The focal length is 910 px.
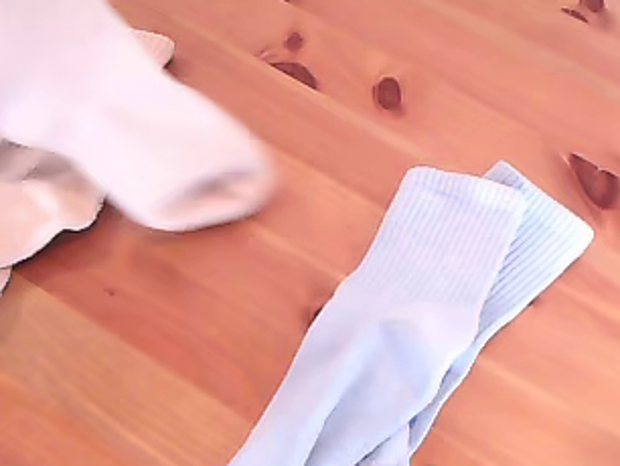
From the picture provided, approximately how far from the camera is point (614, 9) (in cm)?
57.3

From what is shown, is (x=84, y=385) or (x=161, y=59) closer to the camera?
(x=84, y=385)

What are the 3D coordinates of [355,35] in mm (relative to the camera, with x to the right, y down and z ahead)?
(28, -119, 564)

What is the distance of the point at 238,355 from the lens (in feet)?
1.493

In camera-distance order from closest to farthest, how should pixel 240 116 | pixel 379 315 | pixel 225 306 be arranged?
1. pixel 379 315
2. pixel 225 306
3. pixel 240 116

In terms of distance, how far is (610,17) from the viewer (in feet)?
1.867

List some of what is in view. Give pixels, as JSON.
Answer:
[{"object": "beige sock", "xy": [57, 37]}]

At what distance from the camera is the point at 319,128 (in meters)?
0.528

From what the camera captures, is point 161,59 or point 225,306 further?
point 161,59

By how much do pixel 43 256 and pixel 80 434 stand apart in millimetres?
101

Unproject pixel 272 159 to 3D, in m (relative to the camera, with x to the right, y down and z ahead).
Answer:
(-0.020, -0.041, 0.517)

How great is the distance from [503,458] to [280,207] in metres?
0.179

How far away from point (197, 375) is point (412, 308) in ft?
0.362

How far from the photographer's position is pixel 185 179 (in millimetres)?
466

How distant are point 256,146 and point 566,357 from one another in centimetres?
20.6

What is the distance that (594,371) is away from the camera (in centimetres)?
44.5

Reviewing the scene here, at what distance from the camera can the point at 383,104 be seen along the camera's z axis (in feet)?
1.760

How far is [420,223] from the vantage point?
473 millimetres
